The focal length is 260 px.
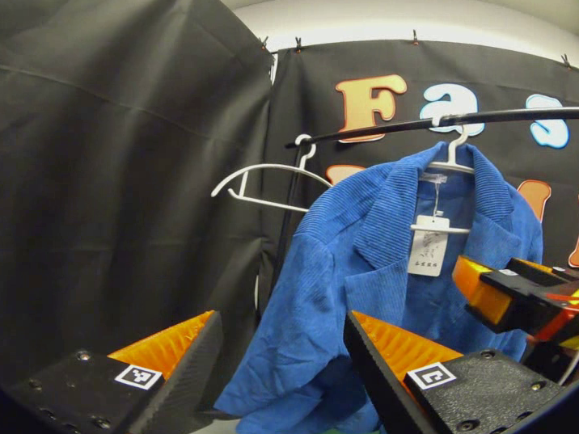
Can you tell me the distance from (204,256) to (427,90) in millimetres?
1057

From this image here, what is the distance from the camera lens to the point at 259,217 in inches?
43.04

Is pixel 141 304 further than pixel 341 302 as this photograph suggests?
Yes

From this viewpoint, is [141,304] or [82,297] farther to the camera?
[141,304]

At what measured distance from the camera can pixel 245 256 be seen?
101.9 cm

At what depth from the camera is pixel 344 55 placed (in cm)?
91.5

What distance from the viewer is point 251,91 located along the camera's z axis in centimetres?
98.2

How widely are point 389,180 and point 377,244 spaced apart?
0.301ft

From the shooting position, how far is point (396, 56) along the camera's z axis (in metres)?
0.803

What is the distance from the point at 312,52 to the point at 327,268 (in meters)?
1.192

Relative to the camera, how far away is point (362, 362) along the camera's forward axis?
0.356 feet

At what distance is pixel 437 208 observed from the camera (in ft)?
1.021

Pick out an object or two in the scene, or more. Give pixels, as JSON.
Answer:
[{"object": "empty white hanger", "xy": [264, 183]}]

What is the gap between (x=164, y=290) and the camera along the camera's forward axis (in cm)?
69.3

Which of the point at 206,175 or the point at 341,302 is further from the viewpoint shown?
the point at 206,175

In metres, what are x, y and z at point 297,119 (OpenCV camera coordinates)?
(0.033, -0.466, 1.017)

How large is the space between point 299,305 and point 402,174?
0.215 m

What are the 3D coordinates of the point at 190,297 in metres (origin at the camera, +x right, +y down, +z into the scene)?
(-0.332, 0.315, 0.797)
